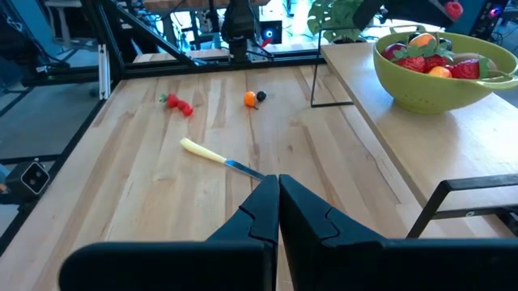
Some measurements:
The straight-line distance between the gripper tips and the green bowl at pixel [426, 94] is 0.27m.
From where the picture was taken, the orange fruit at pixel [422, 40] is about 0.31m away.
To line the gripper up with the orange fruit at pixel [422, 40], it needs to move 0.18m right.
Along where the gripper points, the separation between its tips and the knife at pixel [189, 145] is 0.39m.
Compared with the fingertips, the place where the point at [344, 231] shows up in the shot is lower.
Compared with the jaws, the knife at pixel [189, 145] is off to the left.
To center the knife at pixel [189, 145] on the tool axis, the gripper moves 0.14m left and 0.13m down.
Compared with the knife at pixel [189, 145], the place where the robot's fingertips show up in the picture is lower.
